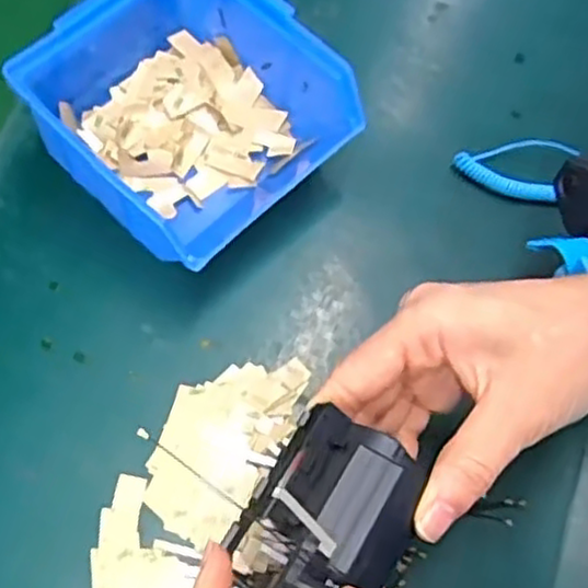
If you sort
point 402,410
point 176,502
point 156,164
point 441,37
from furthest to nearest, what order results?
point 441,37 → point 156,164 → point 176,502 → point 402,410

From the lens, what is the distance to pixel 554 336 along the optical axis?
279 millimetres

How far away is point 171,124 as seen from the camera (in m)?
0.415

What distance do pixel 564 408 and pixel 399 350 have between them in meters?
0.061

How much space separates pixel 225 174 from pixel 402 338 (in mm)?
174

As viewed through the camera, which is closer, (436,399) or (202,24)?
(436,399)

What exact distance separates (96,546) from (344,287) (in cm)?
17.7

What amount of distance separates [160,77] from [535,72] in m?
0.217

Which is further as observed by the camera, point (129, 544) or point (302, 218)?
point (302, 218)

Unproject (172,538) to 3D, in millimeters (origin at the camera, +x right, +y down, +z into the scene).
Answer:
(-55, 111, 340)

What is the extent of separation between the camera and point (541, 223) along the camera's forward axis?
42.9 cm

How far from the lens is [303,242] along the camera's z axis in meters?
0.411

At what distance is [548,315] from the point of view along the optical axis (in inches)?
11.06

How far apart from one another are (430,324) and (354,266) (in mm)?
136

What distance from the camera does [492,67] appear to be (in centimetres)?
46.7

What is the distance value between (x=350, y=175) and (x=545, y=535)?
0.206 metres

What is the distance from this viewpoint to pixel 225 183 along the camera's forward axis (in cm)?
41.4

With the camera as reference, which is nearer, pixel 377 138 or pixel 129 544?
pixel 129 544

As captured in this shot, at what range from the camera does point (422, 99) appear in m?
0.452

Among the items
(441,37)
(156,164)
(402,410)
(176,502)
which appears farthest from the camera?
(441,37)

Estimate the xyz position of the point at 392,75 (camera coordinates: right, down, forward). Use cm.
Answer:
(5.6, -12.5, 45.5)

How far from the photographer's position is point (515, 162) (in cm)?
43.2

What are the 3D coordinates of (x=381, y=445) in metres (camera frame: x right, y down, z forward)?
(0.030, 0.053, 0.268)
